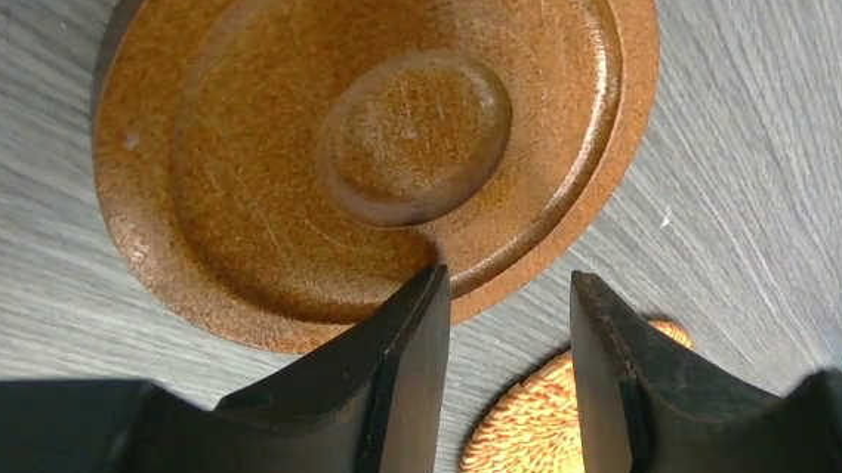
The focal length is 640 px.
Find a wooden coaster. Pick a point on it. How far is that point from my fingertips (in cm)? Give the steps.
Where the fingertips would meet: at (503, 278), depth ≈ 14.9 cm
Wooden coaster: at (376, 68), depth ≈ 11.0 cm
Forward = object depth − fingertip depth = 11.0 − 14.9 = -3.9 cm
Right of the fingertips ≈ -2.1 cm
Down from the fingertips ≈ -4.1 cm
Distance = √(forward² + right² + down²) = √((-3.9)² + (-2.1)² + (-4.1)²) = 6.0 cm
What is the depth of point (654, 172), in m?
0.18
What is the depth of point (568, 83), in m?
0.13
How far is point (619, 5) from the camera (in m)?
0.12
